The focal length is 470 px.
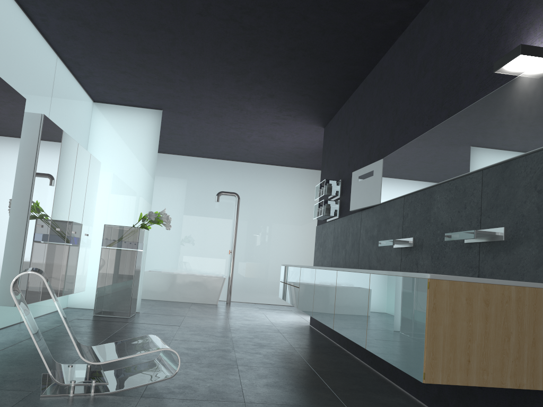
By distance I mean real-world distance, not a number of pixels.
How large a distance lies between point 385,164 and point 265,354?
8.60ft

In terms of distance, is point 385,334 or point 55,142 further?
point 55,142

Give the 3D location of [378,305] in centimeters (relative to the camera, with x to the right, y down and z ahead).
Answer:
(71, 61, 314)

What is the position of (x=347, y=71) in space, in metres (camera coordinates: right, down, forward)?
(1.04, -1.96, 6.47)

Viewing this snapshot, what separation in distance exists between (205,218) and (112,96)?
489cm

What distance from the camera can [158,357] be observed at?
4.23 meters

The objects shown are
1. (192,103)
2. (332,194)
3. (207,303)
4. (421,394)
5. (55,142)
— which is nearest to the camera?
(421,394)

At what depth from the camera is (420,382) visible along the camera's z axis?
4053 mm

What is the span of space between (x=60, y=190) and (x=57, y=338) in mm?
1950

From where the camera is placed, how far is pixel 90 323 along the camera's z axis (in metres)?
6.80

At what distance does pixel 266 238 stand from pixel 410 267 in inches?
330

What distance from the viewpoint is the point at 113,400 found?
11.1ft

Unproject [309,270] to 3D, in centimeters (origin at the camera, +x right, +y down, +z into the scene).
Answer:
(45, 67, 556)

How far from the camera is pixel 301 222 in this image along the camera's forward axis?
42.2 feet

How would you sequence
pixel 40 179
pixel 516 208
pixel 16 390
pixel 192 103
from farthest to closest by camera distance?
1. pixel 192 103
2. pixel 40 179
3. pixel 16 390
4. pixel 516 208

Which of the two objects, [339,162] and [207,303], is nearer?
[339,162]

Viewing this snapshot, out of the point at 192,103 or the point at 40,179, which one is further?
the point at 192,103

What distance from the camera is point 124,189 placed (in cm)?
863

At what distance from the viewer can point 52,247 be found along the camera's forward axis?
6.14m

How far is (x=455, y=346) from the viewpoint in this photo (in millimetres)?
2431

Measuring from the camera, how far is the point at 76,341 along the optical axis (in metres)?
3.79

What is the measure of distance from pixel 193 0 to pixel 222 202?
790cm

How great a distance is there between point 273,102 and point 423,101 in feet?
12.3
